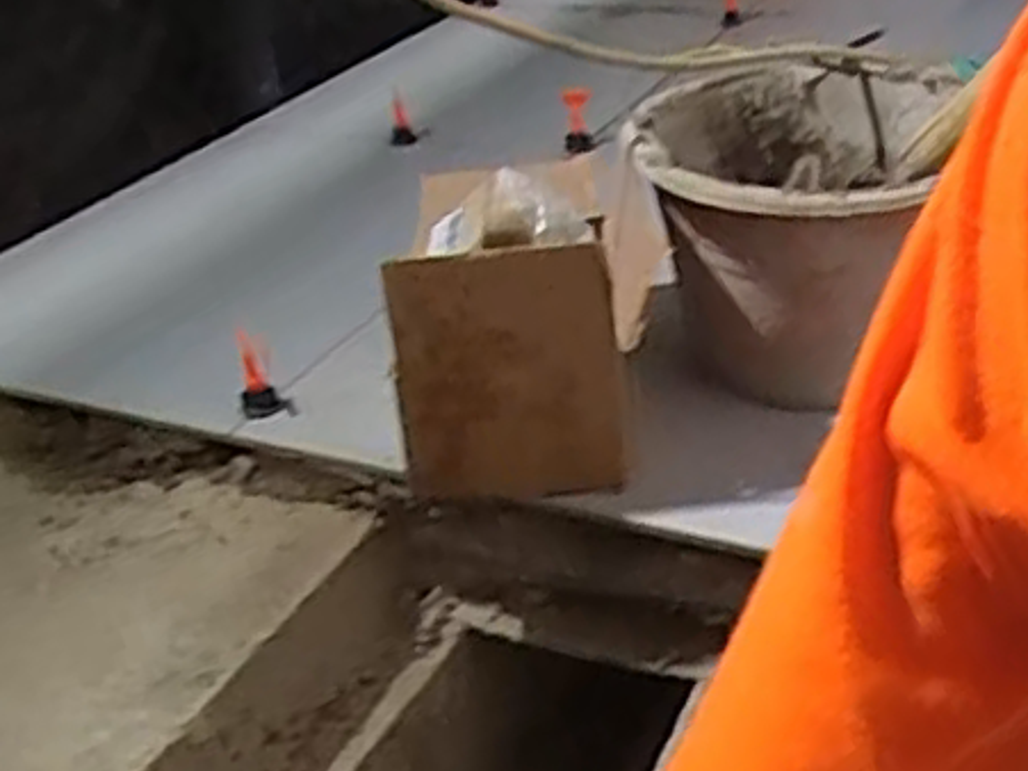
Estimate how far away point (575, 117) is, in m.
1.482
